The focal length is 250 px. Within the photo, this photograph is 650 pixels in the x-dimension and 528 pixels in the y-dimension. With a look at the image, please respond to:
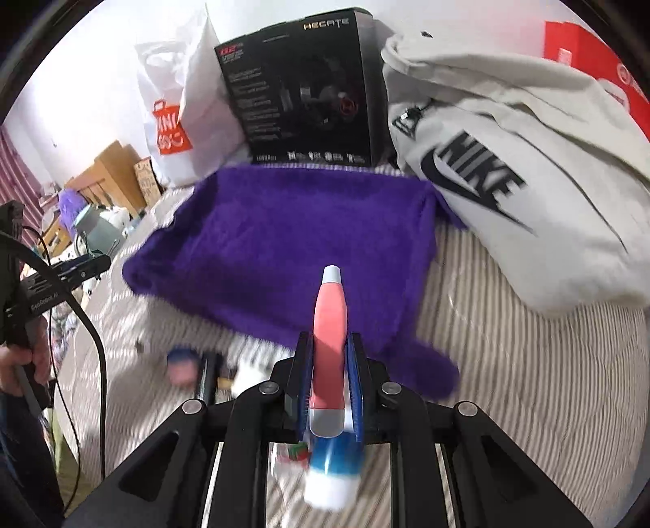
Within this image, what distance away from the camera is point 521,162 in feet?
0.453

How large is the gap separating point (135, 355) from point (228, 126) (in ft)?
1.189

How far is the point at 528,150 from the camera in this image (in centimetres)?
13.1

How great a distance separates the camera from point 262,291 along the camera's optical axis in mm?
243

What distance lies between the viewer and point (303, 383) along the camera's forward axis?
0.078 meters

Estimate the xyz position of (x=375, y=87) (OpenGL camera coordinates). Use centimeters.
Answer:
(5.8, 23.9, -24.6)

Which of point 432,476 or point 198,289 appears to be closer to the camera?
point 432,476

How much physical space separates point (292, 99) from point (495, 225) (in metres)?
0.293

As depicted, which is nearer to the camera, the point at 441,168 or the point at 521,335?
the point at 521,335

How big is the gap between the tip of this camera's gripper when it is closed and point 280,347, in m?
0.096

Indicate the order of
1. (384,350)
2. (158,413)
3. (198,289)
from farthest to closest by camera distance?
(198,289) > (158,413) > (384,350)

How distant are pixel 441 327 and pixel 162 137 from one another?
0.475 m

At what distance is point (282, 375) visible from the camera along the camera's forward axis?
0.086 metres

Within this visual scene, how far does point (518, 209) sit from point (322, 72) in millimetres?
266

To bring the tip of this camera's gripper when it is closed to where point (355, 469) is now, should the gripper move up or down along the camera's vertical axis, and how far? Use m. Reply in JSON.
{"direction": "down", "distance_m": 0.085}

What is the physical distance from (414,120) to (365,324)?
0.228 m

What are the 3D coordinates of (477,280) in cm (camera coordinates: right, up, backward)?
(14.3, -0.4, -21.4)

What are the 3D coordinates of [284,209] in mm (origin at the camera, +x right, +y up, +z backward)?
(-59, 84, -306)

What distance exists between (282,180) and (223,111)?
0.166 meters

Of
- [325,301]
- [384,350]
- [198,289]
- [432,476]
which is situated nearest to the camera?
[432,476]

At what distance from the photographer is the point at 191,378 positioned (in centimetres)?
19.2

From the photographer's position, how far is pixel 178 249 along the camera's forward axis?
0.303 meters

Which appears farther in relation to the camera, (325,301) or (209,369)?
(209,369)

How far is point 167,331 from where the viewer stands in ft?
0.787

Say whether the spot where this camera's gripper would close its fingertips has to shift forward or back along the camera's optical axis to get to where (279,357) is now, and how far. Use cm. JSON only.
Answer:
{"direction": "forward", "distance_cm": 7.6}

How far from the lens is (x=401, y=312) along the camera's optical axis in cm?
17.9

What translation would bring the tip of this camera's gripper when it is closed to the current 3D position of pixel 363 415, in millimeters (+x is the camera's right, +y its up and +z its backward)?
(9, -5, 63)
